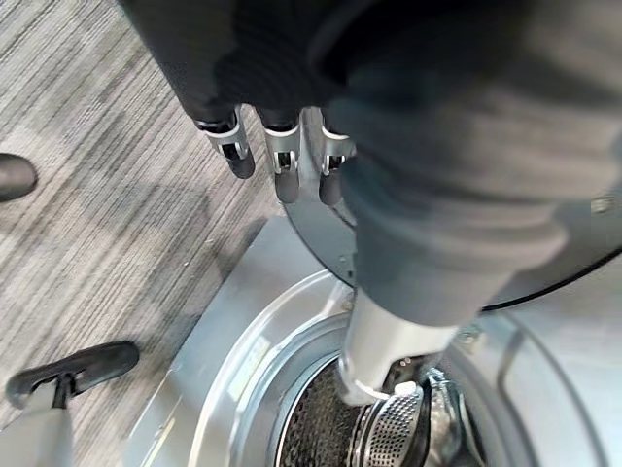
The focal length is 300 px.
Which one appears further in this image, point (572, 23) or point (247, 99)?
point (247, 99)

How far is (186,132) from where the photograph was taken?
51.6 centimetres

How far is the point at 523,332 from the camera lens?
25.1 centimetres

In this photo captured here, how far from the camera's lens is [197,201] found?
0.547 m

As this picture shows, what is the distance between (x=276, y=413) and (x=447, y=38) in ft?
1.402

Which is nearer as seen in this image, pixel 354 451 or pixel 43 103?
pixel 43 103

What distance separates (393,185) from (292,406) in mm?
398

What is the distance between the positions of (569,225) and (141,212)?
55.1 cm

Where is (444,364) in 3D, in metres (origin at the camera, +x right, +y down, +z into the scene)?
(0.115, 0.103, 0.277)

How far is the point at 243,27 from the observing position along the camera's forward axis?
62mm

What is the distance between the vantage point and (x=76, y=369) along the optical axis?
17.36 inches

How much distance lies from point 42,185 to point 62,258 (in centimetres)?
11.0

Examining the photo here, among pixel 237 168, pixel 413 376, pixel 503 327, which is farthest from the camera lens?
pixel 503 327

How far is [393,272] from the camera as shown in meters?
0.070

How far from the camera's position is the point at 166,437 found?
1.396 ft

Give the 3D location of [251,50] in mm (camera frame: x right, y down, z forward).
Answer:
(-15, -44, 67)

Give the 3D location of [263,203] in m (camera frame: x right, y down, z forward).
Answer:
(-0.111, -0.098, 0.620)

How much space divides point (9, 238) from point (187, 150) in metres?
0.282

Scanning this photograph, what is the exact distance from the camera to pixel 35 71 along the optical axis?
415 millimetres

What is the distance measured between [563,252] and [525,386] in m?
0.108

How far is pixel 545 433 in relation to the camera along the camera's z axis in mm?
213

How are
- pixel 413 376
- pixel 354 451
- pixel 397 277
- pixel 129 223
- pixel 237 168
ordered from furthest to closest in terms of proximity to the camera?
pixel 354 451 > pixel 129 223 > pixel 237 168 > pixel 413 376 > pixel 397 277

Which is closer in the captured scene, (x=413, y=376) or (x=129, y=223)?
(x=413, y=376)
